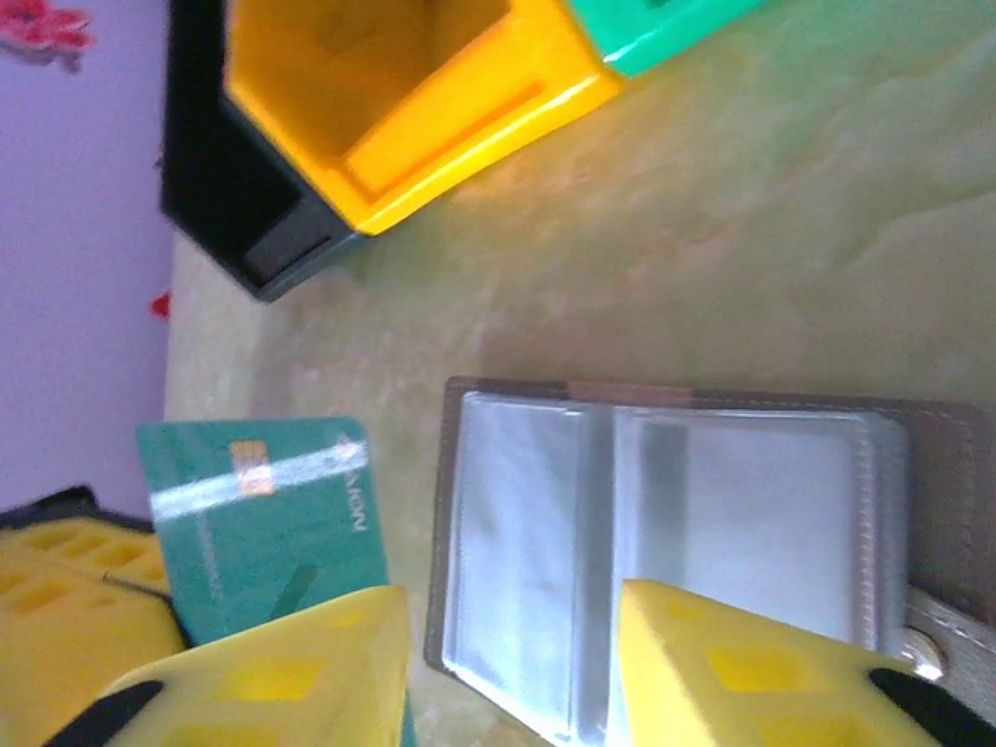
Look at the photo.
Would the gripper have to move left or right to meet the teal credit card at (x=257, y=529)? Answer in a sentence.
I'd say left.
